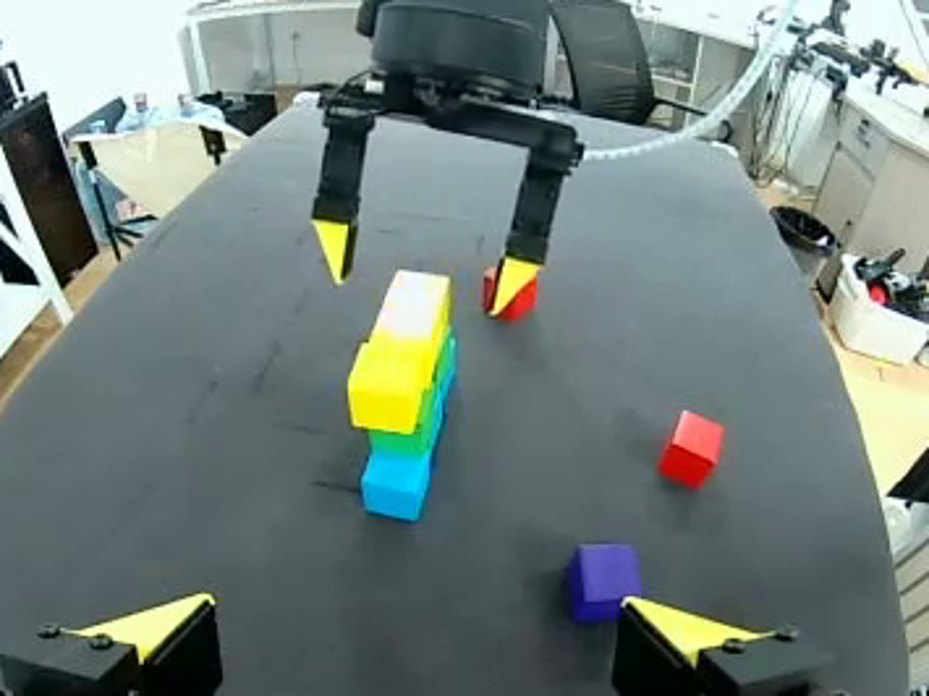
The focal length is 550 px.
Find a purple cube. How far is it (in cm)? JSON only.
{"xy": [603, 576], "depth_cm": 24.7}
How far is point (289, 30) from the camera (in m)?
2.780
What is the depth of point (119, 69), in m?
2.015
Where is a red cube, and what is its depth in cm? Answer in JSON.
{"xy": [689, 459], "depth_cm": 29.8}
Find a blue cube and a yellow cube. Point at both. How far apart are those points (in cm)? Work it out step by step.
Blue cube: pixel (399, 477), depth ≈ 28.5 cm
Yellow cube: pixel (385, 391), depth ≈ 24.9 cm
Difference across the image ≈ 4.4 cm
Depth difference = 28.5 − 24.9 = 3.6 cm
Distance = √(difference across the image² + depth difference²) = √(4.4² + 3.6²) = 5.7 cm
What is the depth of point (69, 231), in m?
1.684
